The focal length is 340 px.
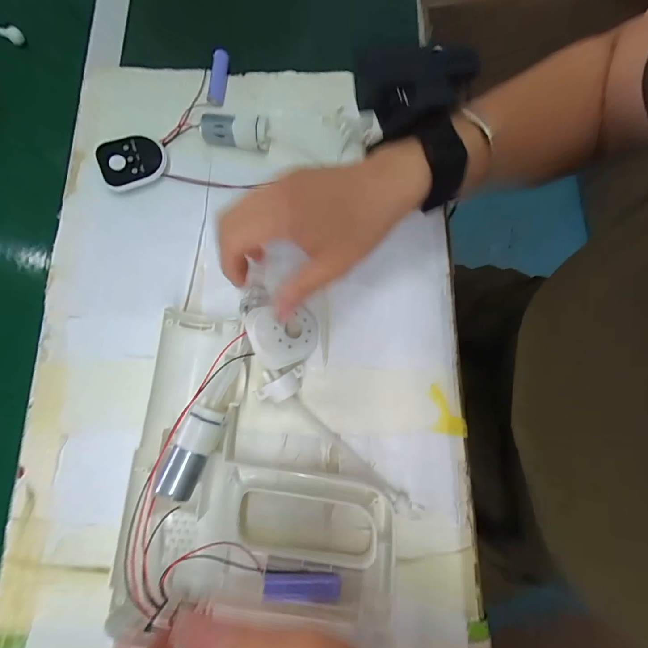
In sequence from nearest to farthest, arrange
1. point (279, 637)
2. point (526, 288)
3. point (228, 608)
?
point (279, 637)
point (228, 608)
point (526, 288)

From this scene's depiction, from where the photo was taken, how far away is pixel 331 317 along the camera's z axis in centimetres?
28.7

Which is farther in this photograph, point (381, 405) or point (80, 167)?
point (80, 167)

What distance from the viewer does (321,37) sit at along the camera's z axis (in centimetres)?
45.5

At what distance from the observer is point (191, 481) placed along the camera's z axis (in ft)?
0.71

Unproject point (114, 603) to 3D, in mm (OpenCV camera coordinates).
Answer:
(-132, 177, 217)

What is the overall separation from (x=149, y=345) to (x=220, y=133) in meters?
0.19

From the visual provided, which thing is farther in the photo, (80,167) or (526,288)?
(526,288)

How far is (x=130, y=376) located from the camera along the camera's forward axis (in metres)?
0.27

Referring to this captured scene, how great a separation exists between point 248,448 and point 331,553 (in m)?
0.09

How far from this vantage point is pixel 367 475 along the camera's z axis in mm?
261

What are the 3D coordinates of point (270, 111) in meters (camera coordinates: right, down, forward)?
(-0.052, -0.206, 0.333)

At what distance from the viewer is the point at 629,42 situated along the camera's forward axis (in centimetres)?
22.5

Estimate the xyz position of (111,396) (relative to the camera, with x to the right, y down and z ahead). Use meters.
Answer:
(-0.166, 0.057, 0.268)

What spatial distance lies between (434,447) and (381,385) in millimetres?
62

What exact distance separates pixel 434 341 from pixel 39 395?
1.048 ft

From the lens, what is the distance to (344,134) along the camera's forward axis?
1.030ft

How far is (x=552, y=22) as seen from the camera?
808mm

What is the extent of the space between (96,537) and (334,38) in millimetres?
598

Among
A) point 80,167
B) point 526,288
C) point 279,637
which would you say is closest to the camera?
point 279,637

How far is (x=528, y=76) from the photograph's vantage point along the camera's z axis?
242 mm

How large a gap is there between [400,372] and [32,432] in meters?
0.29

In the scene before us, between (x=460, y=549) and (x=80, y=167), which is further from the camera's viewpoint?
(x=80, y=167)
